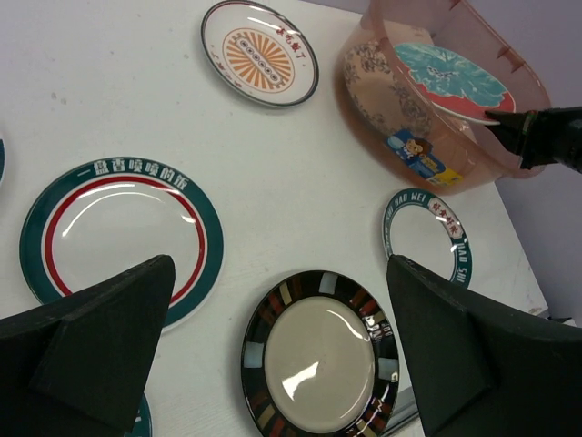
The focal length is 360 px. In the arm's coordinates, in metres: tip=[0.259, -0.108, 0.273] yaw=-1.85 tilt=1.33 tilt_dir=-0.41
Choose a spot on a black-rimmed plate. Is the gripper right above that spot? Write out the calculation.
Black-rimmed plate: at (320, 370)
Where the gripper would land: (169, 333)
Offset right in the image ≈ 0.184 m
Offset up in the image ≈ -0.036 m
Image right, in the arm's axes = (cos(yaw), sin(yaw)) = (cos(-1.85), sin(-1.85)) = (-0.276, -0.961)
Image up, in the arm's axes = (-sin(yaw), cos(yaw)) = (0.961, -0.276)
Move = offset right × image right + offset up × image up = 0.184 × (-0.276, -0.961) + (-0.036) × (0.961, -0.276) = (-0.085, -0.167) m
Target = tip + move = (0.259, -0.108) + (-0.085, -0.167) = (0.174, -0.275) m
Length of the move = √((-0.085)² + (-0.167)²) = 0.187 m
Lined up (within 0.02 m)? 0.187 ≥ 0.02, so no
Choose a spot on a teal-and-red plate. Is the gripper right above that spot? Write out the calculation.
Teal-and-red plate: at (118, 211)
Where the gripper would land: (169, 333)
Offset right in the image ≈ -0.071 m
Offset up in the image ≈ 0.124 m
Image right, in the arm's axes = (cos(yaw), sin(yaw)) = (cos(-1.85), sin(-1.85)) = (-0.276, -0.961)
Image up, in the arm's axes = (-sin(yaw), cos(yaw)) = (0.961, -0.276)
Move = offset right × image right + offset up × image up = -0.071 × (-0.276, -0.961) + 0.124 × (0.961, -0.276) = (0.139, 0.034) m
Target = tip + move = (0.259, -0.108) + (0.139, 0.034) = (0.398, -0.074) m
Length of the move = √(0.139² + 0.034²) = 0.143 m
Lined up (within 0.02 m)? 0.143 ≥ 0.02, so no
